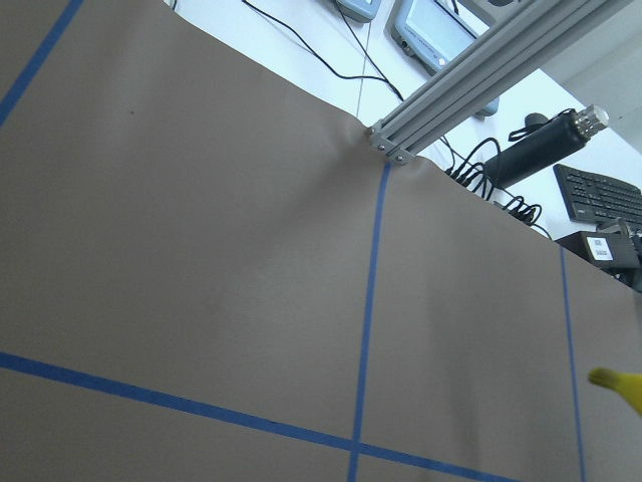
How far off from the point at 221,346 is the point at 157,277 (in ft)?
0.274

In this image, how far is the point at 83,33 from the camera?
1.484ft

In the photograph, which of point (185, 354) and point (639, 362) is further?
point (639, 362)

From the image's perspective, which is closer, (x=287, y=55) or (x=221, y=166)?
(x=221, y=166)

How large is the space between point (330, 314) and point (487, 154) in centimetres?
64.6

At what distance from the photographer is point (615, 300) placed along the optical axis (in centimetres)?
85.7

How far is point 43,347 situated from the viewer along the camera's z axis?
0.345 metres

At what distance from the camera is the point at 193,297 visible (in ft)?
1.381

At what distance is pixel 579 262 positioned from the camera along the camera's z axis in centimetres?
83.2

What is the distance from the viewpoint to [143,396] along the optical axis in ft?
1.218

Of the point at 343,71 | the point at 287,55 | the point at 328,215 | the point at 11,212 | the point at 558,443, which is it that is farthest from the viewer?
the point at 343,71

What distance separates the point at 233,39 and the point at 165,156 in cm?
33.7

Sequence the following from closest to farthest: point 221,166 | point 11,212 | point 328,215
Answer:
point 11,212 < point 221,166 < point 328,215

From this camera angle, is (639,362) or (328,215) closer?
(328,215)

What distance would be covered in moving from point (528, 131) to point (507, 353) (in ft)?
1.586

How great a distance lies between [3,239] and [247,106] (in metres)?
0.283

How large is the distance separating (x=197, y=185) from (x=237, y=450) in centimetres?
24.9

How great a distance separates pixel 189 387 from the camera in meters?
0.393

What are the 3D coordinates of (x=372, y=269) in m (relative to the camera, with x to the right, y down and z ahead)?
(0.061, 0.032, 0.552)

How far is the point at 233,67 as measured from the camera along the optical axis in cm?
54.2

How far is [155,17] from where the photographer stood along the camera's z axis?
19.94 inches

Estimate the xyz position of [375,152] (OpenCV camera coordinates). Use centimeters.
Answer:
(7.3, -12.2, 62.6)

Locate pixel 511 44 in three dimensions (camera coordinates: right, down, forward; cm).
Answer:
(19.3, -20.1, 47.1)
